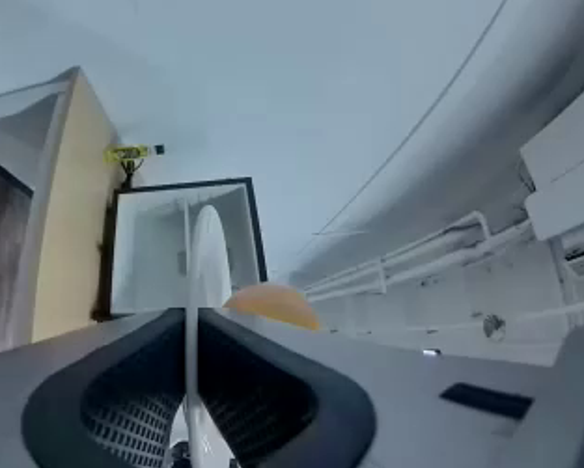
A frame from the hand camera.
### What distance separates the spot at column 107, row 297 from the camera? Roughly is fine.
653 millimetres

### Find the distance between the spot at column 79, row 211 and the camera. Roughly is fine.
554 millimetres

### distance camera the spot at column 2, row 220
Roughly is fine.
885 millimetres

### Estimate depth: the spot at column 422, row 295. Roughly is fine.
3626 millimetres

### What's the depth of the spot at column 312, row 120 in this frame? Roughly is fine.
1084 millimetres

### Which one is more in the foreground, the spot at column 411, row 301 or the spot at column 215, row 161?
the spot at column 215, row 161

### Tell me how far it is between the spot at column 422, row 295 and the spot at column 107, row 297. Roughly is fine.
3667 millimetres

